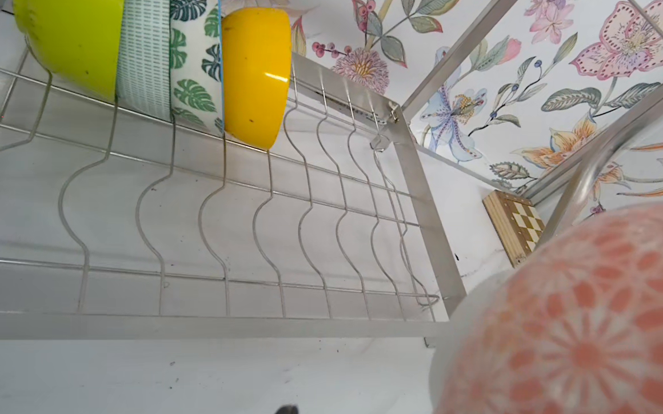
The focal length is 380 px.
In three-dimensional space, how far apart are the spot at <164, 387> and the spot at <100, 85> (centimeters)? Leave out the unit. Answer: 19
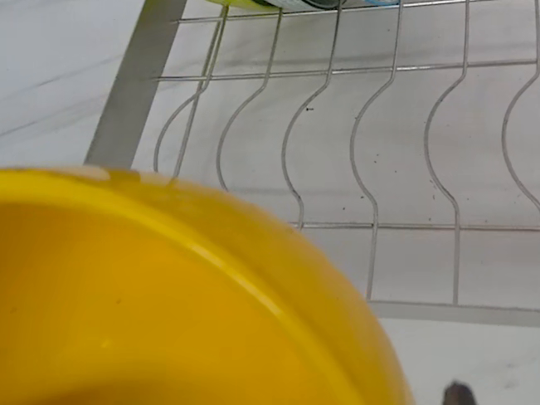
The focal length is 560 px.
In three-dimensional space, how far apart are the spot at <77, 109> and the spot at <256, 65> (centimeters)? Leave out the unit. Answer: 14
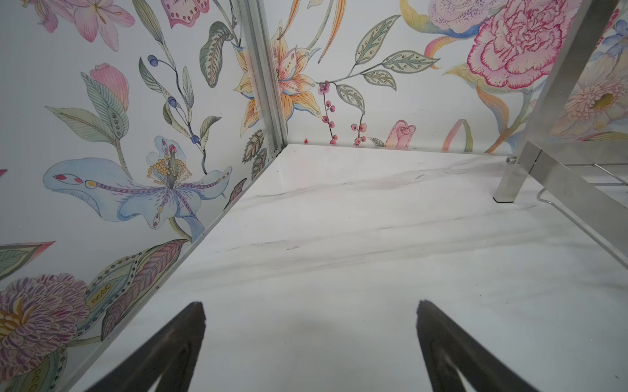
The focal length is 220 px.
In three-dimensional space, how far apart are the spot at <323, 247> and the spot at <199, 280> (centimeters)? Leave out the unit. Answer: 14
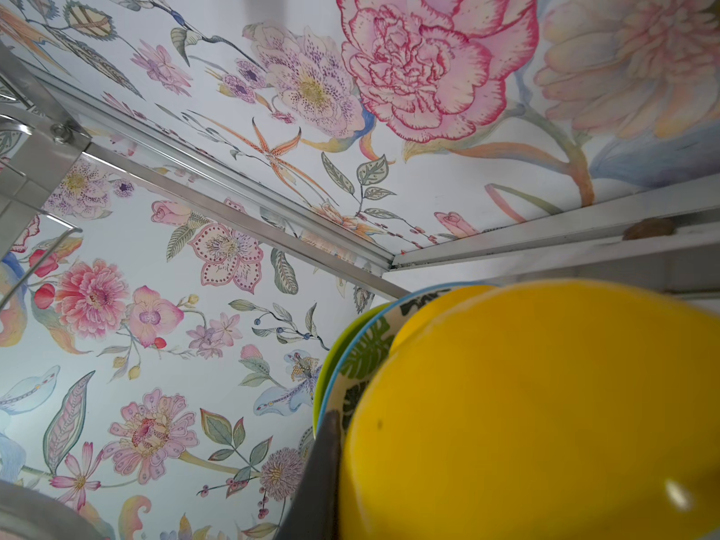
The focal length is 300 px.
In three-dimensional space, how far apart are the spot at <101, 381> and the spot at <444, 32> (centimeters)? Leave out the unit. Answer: 71
